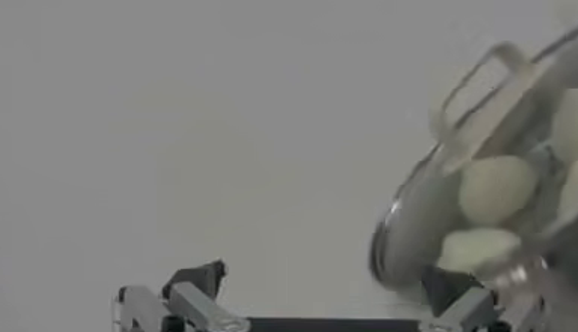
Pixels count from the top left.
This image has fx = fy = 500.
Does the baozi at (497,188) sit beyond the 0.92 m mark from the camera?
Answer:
no
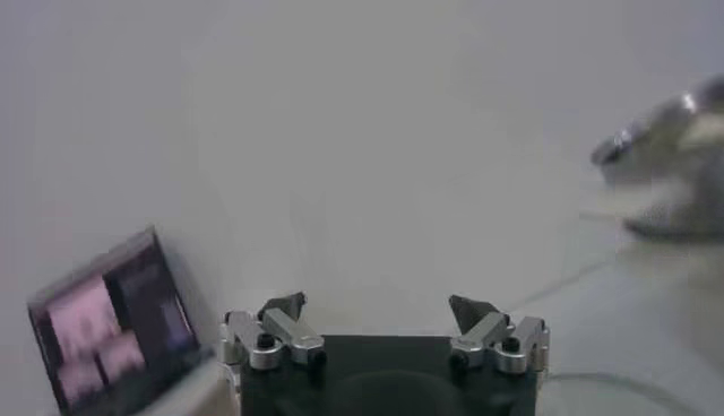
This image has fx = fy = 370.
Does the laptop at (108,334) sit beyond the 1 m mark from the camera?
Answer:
no
